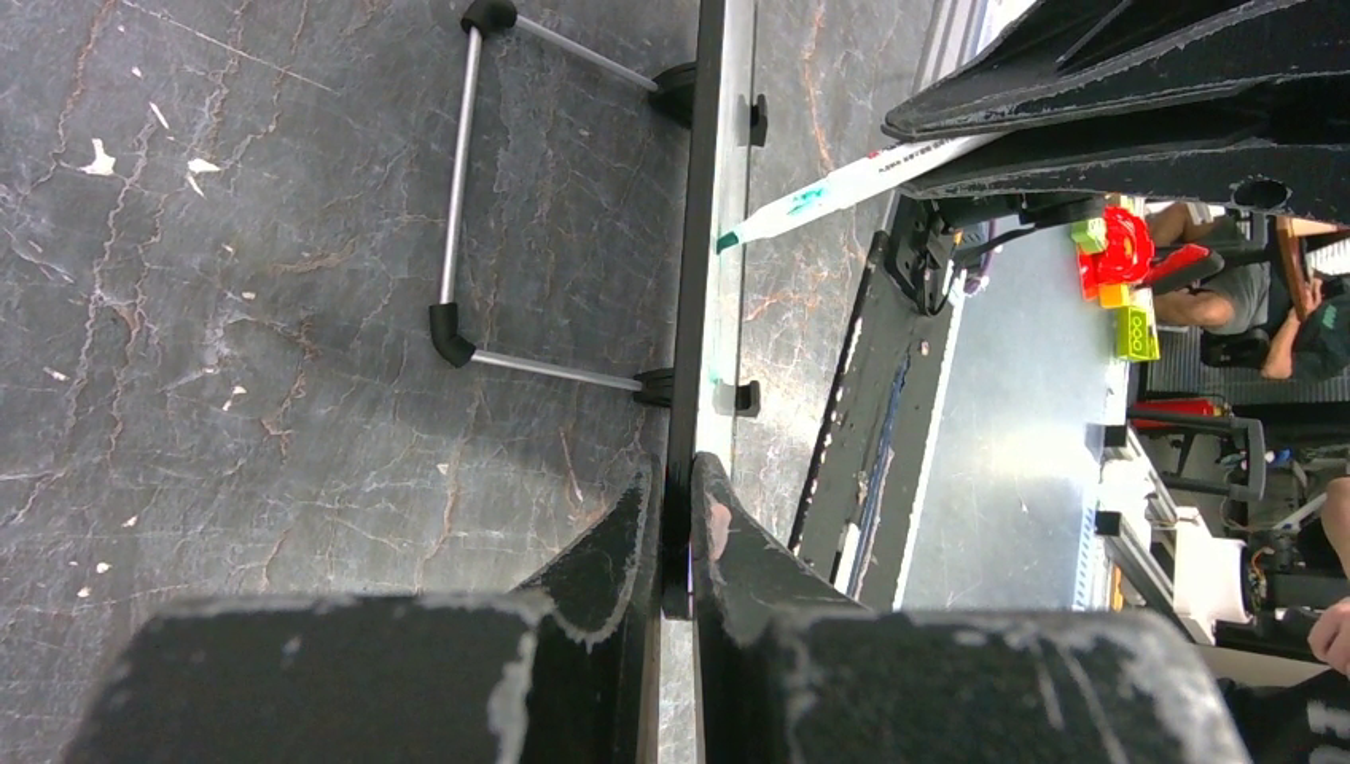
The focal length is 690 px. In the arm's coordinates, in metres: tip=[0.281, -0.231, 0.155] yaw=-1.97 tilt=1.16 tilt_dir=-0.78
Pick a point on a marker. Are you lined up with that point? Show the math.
Marker: pixel (892, 166)
Where the gripper would land if lowered straight down: (422, 474)
Error right in the image ≈ 0.051 m
Error up in the image ≈ 0.077 m
Image right, in the arm's axes = (cos(yaw), sin(yaw)) = (cos(-1.97), sin(-1.97)) = (-0.389, -0.921)
Image up, in the arm's axes = (-sin(yaw), cos(yaw)) = (0.921, -0.389)
Move = error right × image right + error up × image up = 0.051 × (-0.389, -0.921) + 0.077 × (0.921, -0.389) = (0.051, -0.077) m
Target = tip + move = (0.281, -0.231) + (0.051, -0.077) = (0.332, -0.308) m
Length of the move = √(0.051² + (-0.077)²) = 0.092 m
Lined up (within 0.02 m)? 0.092 ≥ 0.02, so no
